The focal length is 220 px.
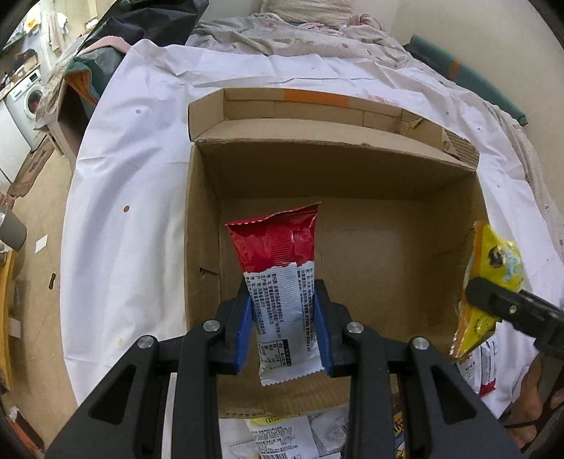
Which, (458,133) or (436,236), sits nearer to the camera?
(436,236)

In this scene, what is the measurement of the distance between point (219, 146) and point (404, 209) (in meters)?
0.23

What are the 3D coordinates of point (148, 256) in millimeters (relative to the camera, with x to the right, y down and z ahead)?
(-158, 32, 228)

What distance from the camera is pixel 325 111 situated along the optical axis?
0.29 meters

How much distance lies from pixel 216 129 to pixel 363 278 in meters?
0.21

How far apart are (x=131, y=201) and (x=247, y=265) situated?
0.828 ft

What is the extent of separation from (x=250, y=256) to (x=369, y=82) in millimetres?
691

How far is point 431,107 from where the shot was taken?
0.48m

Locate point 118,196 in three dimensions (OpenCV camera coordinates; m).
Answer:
(-0.232, -0.046, 0.250)

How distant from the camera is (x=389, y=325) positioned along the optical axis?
0.705ft

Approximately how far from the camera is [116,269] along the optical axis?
0.704 feet

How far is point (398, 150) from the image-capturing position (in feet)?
0.51

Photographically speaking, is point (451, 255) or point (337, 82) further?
point (337, 82)

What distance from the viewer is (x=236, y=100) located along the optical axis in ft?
0.88

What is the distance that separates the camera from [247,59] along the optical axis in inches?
20.78

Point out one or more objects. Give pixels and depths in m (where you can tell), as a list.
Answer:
- white sheet (136, 177): 0.272 m
- open cardboard box (353, 177): 0.200 m
- yellow bag (491, 279)

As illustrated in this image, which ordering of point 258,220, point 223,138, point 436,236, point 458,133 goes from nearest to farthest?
point 258,220 → point 223,138 → point 436,236 → point 458,133

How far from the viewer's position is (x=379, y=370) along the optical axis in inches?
2.14
